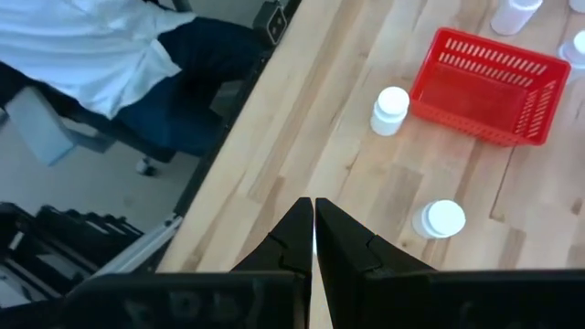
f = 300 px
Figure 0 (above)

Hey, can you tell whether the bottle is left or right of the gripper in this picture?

right

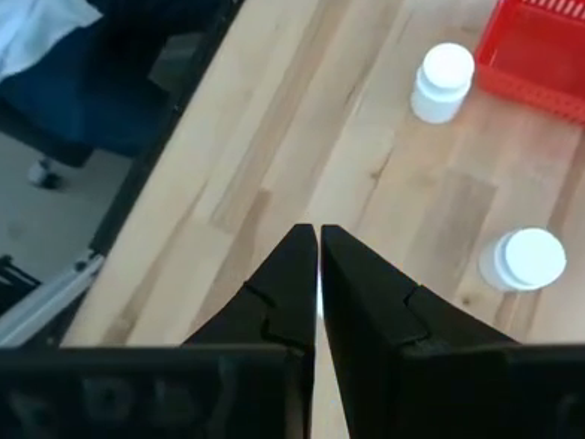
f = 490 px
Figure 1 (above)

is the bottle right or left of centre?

right

